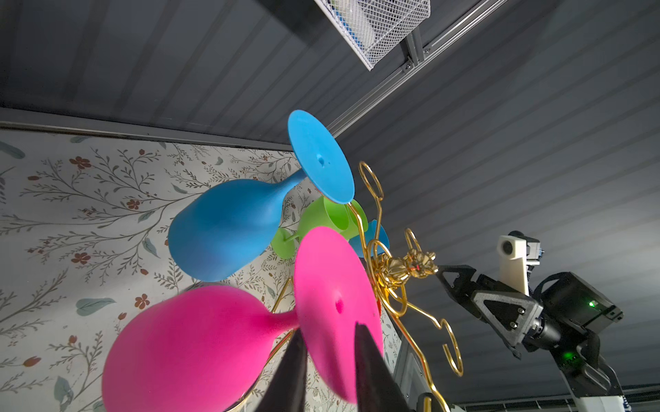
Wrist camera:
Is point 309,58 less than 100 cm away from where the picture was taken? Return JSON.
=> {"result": true}
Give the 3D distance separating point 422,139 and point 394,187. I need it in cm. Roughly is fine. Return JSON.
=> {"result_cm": 17}
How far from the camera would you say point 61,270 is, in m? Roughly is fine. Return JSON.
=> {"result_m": 0.25}
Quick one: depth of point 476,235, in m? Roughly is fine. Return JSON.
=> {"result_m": 0.70}
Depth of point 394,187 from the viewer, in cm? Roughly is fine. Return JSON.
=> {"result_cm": 79}
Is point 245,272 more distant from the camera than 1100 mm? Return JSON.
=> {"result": false}
